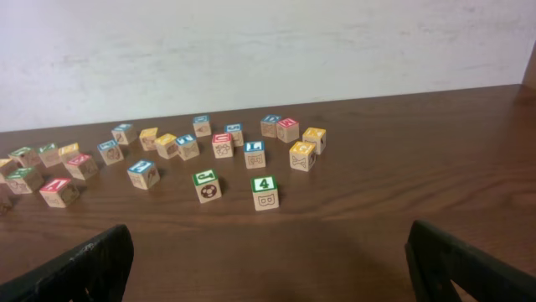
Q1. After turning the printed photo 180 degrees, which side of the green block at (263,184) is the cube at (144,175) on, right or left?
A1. Right

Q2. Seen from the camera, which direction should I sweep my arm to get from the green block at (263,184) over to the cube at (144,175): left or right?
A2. Left

